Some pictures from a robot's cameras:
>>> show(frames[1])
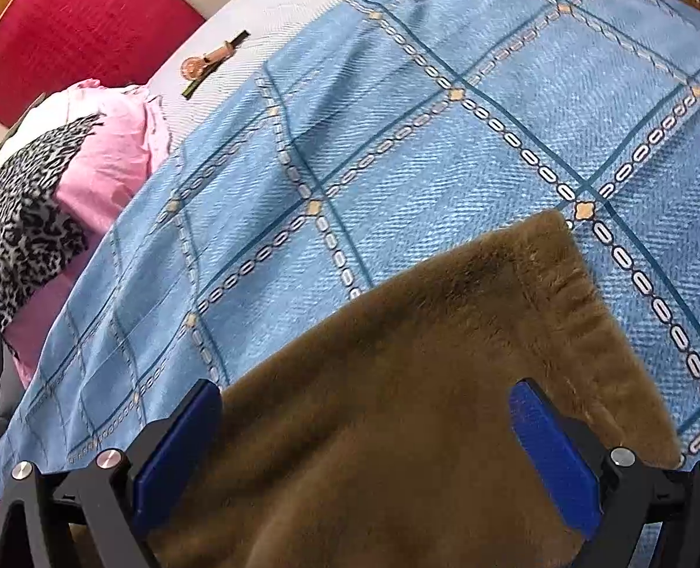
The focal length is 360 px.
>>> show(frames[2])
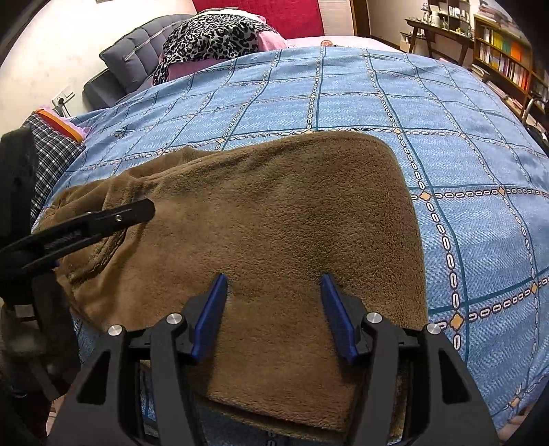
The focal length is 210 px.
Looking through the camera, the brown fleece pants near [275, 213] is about 5.3 in away.
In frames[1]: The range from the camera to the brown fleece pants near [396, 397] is 6.5 in.
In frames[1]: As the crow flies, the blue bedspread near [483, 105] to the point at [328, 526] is 10.2 in.
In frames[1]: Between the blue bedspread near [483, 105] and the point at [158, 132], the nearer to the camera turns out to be the blue bedspread near [483, 105].
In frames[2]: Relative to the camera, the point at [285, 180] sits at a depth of 5.6 in.
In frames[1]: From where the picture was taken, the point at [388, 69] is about 9.6 in away.
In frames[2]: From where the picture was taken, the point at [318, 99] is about 12.5 in away.
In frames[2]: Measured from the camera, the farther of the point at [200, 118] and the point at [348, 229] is the point at [200, 118].
